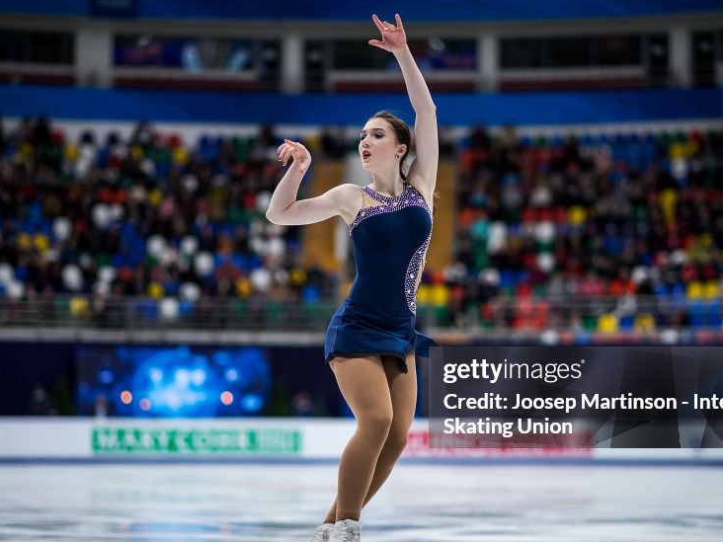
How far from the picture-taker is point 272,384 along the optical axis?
84.4 feet

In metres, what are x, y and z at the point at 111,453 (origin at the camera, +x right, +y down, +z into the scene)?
(-4.63, 3.38, 22.30)

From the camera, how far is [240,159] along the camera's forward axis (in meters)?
33.7

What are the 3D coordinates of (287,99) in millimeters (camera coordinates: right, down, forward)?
(-2178, -5082, 35922)

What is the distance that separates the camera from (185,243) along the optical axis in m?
29.5

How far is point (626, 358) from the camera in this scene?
23.9ft

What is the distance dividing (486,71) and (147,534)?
30.7 metres

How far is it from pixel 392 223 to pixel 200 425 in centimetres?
1706

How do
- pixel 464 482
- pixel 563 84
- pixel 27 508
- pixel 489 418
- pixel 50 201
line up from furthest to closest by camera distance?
pixel 563 84
pixel 50 201
pixel 464 482
pixel 27 508
pixel 489 418

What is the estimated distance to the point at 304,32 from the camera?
124ft

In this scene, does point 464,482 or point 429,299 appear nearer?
point 464,482

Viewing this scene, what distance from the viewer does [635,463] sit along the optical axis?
23.3 meters

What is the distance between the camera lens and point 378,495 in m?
13.8

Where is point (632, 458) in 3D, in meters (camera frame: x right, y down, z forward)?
(5.14, 3.56, 23.13)

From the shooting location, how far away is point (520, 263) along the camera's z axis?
2925cm

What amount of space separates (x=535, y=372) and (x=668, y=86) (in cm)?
3109

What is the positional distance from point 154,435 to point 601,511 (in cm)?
1232

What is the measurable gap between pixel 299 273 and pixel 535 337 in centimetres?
608

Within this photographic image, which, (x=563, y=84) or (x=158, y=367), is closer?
(x=158, y=367)

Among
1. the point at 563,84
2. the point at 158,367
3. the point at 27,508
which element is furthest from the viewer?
the point at 563,84

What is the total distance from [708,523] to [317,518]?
3.37 metres

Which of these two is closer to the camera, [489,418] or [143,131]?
[489,418]

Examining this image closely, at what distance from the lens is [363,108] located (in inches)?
1409
